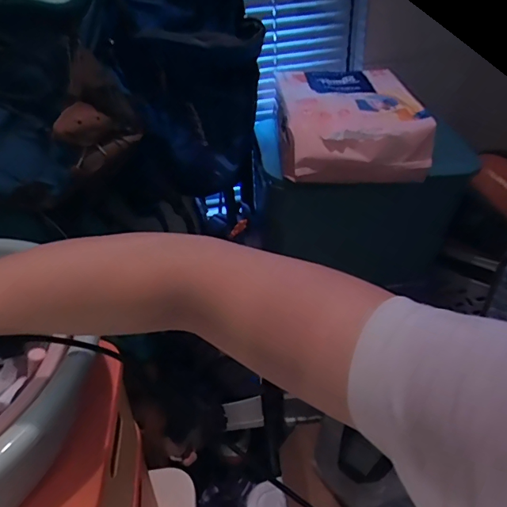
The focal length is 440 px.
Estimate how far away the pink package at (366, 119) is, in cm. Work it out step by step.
Edge pixels: (279, 124), (437, 124)
Physical size ≈ 24.5 cm
Size in the image = 437 - 279 = 158 px
Distance from the camera = focal length * physical size / size in the image = 440 * 24.5 / 158 = 68.2 cm
